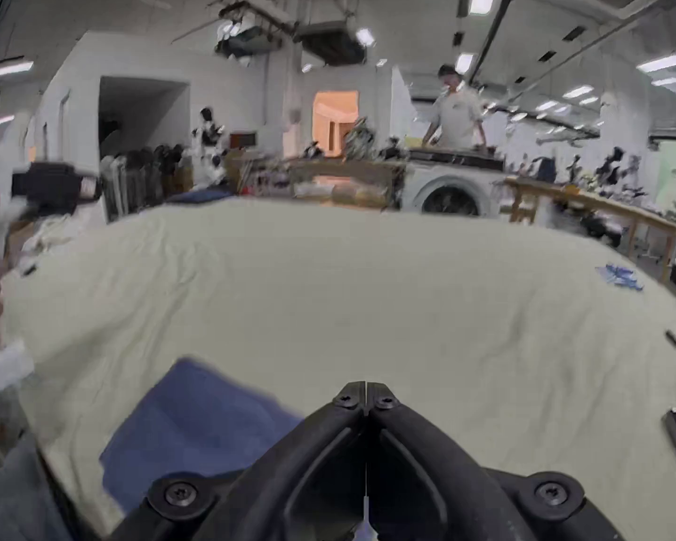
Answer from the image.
how far between the surface at (241, 103) and the surface at (197, 215)
Answer in a sentence.
My estimate is 590.0 cm.

Estimate depth: the surface at (225, 91). Answer in a sentence.
It's 469.2 cm away.

Checking: how far is the surface at (151, 220) from my camera right now? Tell me briefly.
86.3 cm or so.

How far away does the surface at (400, 393) sit from the point where this was shot? Answer in a sentence.
The surface at (400, 393) sits about 25.8 cm away.

Give the depth of the surface at (194, 237) relative to the camera. Tell me briefly.
Looks like 68.6 cm.

